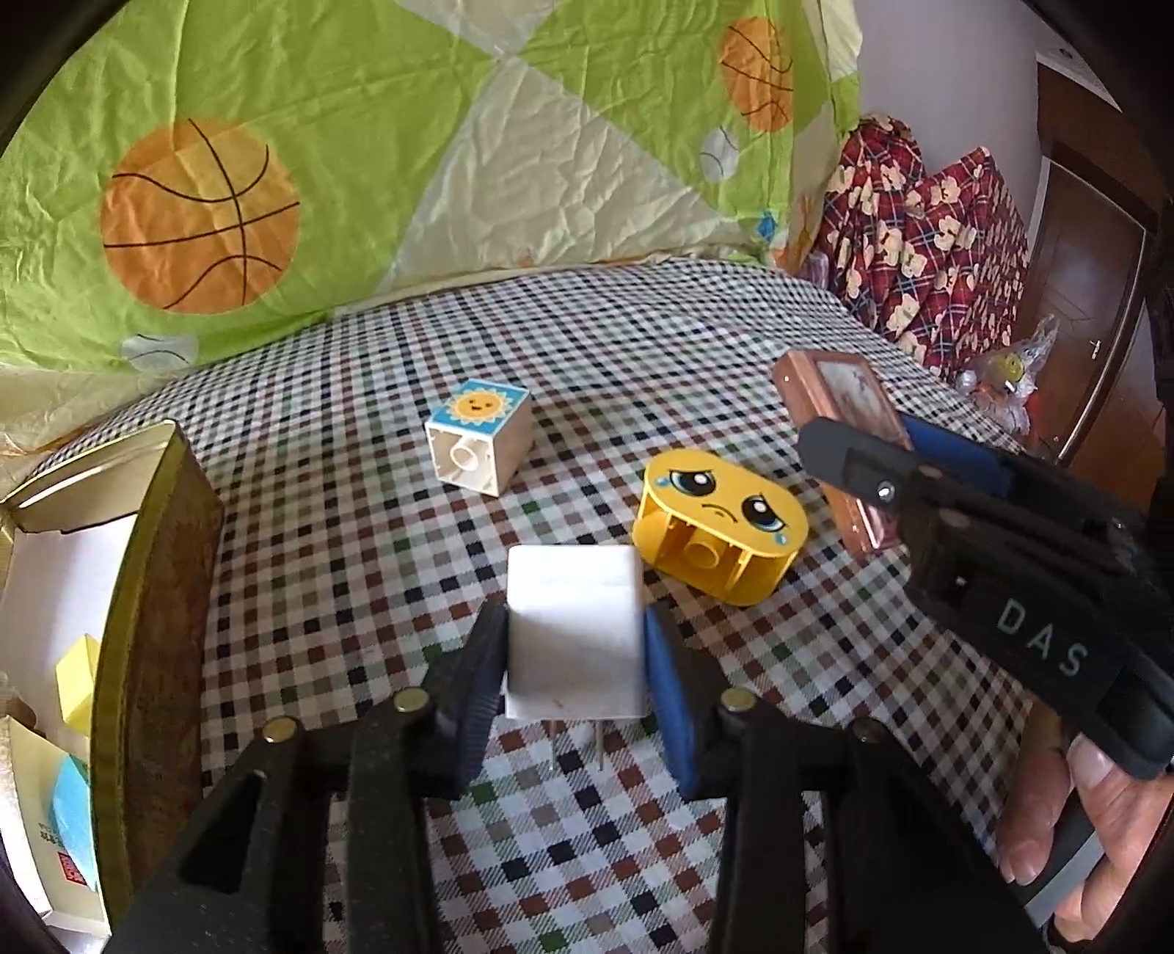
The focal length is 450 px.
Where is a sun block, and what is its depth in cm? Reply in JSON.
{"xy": [481, 435], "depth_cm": 16.7}
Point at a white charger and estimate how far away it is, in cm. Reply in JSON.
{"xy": [574, 641], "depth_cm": 10.9}
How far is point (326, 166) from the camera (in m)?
0.208
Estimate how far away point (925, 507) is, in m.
0.072
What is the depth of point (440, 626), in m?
0.144
